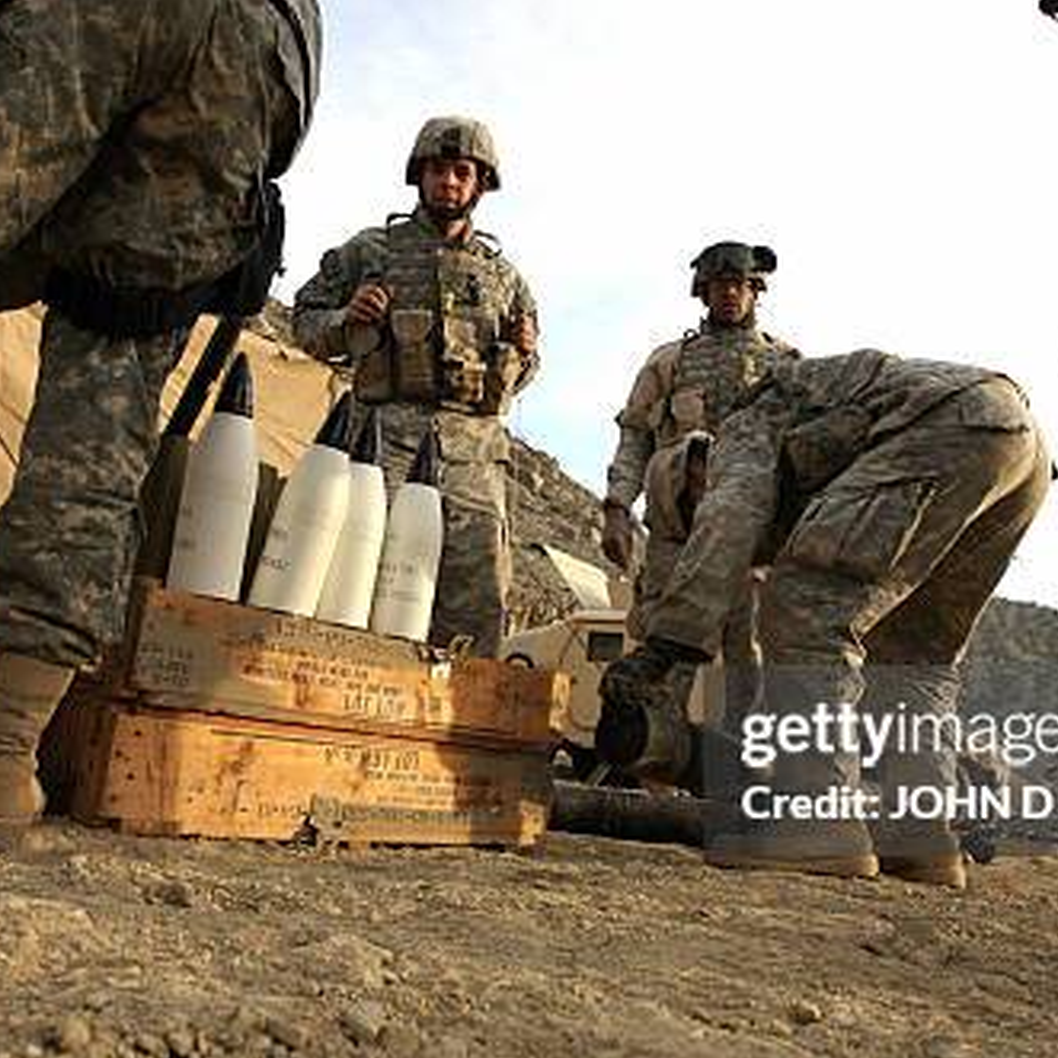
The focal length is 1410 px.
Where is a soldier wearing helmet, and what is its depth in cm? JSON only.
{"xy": [439, 356], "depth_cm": 333.7}
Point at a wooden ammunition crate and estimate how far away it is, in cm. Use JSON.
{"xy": [302, 736], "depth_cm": 196.0}
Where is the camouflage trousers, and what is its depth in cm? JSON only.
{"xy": [864, 573], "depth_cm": 247.1}
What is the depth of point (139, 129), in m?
1.606
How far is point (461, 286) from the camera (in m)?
3.441
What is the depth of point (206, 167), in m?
1.626
